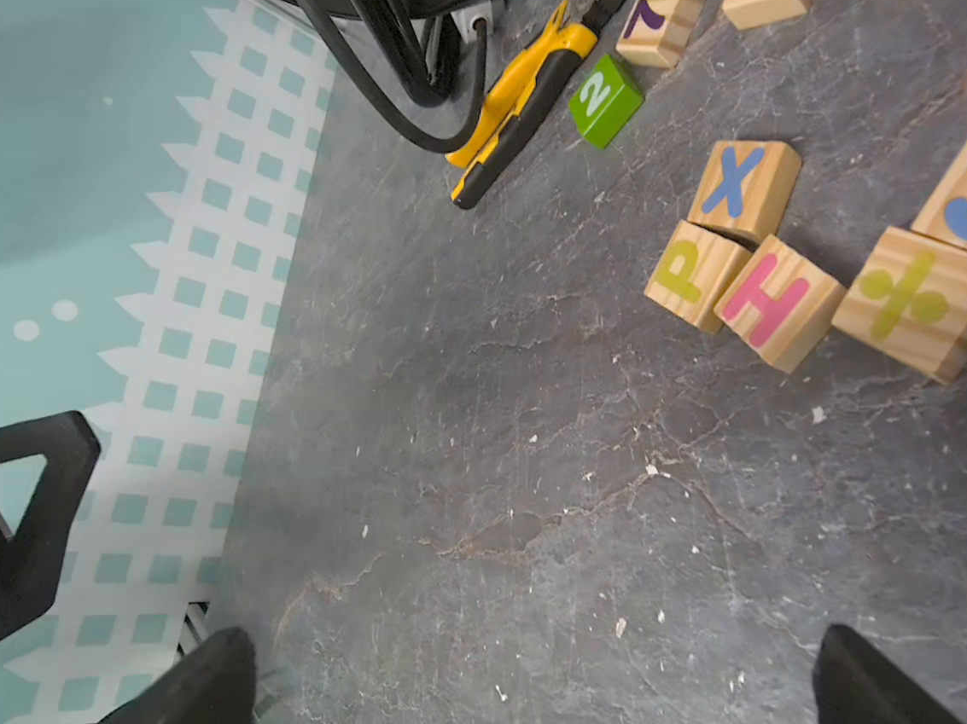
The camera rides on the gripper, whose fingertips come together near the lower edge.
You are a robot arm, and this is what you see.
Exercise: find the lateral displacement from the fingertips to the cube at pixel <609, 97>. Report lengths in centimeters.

3.3 cm to the right

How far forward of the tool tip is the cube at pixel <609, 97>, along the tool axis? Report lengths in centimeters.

approx. 22.9 cm

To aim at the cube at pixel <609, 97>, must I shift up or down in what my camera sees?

up

